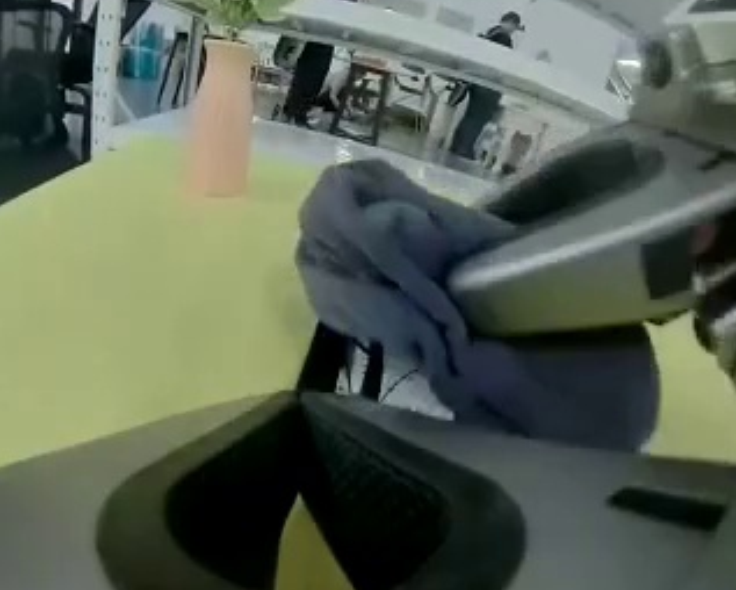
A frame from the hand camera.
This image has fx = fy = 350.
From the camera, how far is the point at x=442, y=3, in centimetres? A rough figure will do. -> Around 520 cm
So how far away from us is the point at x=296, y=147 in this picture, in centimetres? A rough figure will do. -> Around 101 cm
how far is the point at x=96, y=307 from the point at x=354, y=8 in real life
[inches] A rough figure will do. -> Around 29 in
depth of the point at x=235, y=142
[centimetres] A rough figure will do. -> Around 26 cm
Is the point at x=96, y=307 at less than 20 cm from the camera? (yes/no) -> Yes
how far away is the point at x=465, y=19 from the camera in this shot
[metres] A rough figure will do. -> Around 5.34 m
